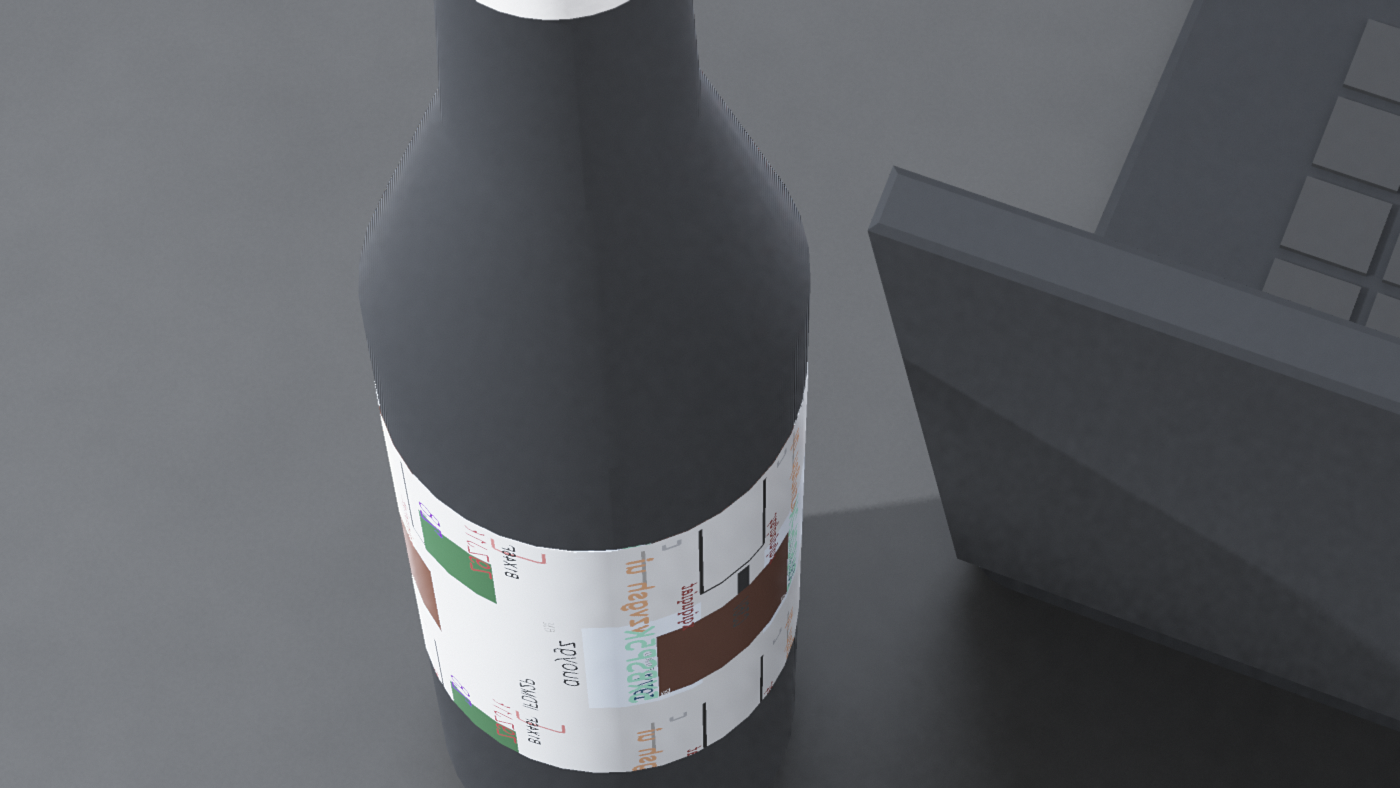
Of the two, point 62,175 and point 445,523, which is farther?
point 62,175

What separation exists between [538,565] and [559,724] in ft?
0.174

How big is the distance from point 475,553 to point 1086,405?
0.092 m

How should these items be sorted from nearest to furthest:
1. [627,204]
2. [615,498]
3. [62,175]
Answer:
[627,204] < [615,498] < [62,175]

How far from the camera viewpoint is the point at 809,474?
1.854 ft

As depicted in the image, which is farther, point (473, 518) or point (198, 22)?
point (198, 22)

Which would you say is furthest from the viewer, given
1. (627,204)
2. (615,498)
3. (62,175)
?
(62,175)

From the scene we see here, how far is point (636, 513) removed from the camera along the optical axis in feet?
1.382

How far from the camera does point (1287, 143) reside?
0.585 meters

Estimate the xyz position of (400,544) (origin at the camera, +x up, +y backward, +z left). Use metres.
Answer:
(-0.026, -0.559, 0.052)

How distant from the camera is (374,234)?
1.371 ft

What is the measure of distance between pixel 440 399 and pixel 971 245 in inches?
3.43

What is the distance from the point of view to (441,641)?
482mm

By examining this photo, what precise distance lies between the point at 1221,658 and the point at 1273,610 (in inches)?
2.44

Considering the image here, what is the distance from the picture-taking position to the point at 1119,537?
1.548 ft

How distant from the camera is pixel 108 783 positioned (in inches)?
21.15

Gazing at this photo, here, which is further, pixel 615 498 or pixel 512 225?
pixel 615 498

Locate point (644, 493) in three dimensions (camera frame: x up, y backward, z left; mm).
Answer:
(-13, -417, 7)

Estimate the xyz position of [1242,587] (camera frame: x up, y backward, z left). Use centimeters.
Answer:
(-2.9, -47.2, -8.0)

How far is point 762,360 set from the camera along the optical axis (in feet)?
1.352

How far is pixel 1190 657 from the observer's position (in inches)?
21.53

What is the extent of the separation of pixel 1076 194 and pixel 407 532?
18.1cm

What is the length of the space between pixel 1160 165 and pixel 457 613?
184 mm
